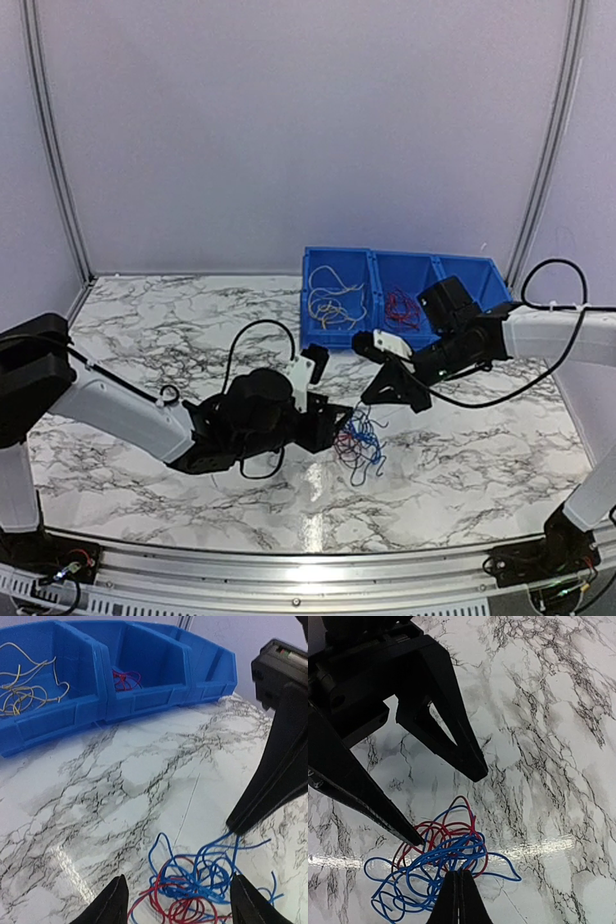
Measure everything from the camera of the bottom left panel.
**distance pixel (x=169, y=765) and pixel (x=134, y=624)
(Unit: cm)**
Looks like 31.4 centimetres.

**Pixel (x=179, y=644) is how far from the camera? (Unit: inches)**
Looks like 12.4 inches.

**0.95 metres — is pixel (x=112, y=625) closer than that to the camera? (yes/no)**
Yes

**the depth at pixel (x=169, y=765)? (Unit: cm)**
27.8 centimetres from the camera.

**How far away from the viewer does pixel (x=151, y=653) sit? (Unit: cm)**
That's 36.1 centimetres.

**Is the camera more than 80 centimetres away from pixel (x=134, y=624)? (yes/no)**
No

